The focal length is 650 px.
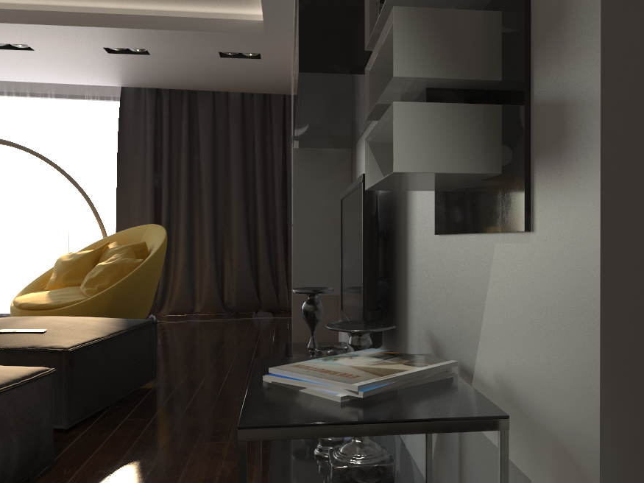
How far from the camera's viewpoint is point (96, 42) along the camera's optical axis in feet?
18.3

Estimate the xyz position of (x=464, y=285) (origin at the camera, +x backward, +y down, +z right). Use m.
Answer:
(-1.54, 0.11, 0.34)

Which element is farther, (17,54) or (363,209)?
(17,54)

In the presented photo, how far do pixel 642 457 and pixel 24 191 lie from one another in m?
7.61

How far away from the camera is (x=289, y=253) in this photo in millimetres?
7556

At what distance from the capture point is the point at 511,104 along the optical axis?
3.87ft

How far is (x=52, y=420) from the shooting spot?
2430 millimetres

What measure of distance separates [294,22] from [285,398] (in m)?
2.83

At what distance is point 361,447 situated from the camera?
2.01m

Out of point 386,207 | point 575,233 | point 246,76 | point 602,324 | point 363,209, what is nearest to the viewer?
point 602,324

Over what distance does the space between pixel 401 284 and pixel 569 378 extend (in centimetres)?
146

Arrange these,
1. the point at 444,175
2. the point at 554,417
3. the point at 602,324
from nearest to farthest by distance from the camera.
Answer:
the point at 602,324
the point at 554,417
the point at 444,175

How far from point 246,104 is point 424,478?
6103 mm

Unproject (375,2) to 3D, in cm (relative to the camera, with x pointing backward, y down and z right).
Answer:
(-167, -62, 14)

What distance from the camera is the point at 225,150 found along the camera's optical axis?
752cm

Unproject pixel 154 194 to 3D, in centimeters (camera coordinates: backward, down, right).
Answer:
(-733, -51, -183)

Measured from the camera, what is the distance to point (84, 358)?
10.1ft

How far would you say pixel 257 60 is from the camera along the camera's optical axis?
19.7ft

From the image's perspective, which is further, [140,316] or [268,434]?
[140,316]

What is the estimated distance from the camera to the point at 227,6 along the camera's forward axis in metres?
5.18

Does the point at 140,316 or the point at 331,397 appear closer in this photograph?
the point at 331,397

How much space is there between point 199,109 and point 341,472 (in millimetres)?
6003

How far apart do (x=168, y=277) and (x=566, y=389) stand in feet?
22.5
